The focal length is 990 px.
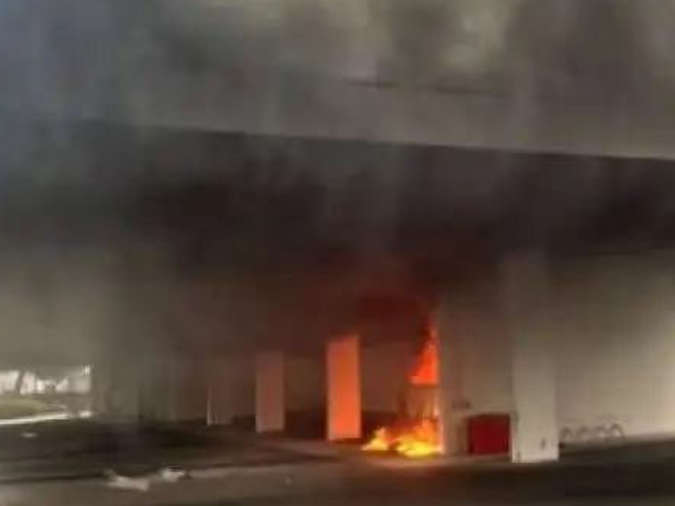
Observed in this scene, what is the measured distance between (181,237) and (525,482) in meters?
4.76

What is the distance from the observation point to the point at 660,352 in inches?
629

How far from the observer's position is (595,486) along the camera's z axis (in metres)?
10.1

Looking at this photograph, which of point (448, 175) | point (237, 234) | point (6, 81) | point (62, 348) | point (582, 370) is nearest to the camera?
point (6, 81)

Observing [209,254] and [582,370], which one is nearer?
[209,254]

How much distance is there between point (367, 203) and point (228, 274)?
5650 millimetres

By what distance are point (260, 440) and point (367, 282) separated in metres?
7.71

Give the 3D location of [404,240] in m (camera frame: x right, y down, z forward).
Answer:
(0.68, -0.12, 9.90)

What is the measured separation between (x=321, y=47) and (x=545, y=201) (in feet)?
10.9

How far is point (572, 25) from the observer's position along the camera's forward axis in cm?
494

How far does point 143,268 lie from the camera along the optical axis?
40.3ft

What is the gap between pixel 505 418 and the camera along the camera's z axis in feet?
44.5

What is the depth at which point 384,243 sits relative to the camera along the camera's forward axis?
33.3 ft

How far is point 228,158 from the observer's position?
15.8 ft

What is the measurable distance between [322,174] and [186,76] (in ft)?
4.55

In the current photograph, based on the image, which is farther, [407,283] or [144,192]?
[407,283]

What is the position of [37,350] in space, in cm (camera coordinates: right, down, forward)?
(-619, 204, 2167)

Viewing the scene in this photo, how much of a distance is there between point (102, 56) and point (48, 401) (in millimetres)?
46849

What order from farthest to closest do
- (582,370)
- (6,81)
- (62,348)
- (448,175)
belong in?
(62,348) → (582,370) → (448,175) → (6,81)

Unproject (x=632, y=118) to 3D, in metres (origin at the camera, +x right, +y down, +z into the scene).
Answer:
(1.56, -0.71, 5.09)

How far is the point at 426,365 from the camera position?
613 inches

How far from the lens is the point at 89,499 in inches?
476

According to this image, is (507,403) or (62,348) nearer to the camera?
(507,403)
